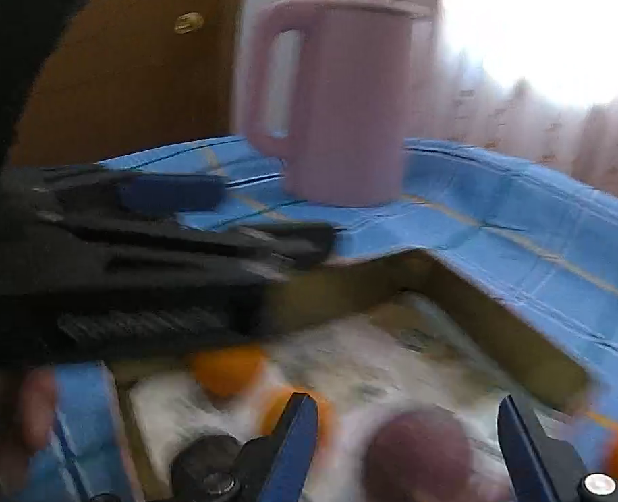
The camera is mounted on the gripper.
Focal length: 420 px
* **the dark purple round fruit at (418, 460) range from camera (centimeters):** 13
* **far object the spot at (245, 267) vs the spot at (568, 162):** spot at (568, 162)
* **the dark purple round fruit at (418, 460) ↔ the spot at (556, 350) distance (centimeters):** 10
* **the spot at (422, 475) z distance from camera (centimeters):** 12
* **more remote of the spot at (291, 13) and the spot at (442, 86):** spot at (442, 86)
